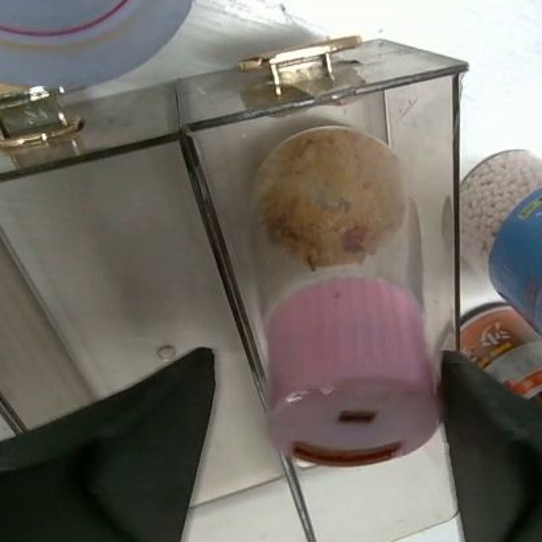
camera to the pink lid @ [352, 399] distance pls Roughly 11.8 centimetres.
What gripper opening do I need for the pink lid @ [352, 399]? Roughly 3.9 centimetres.
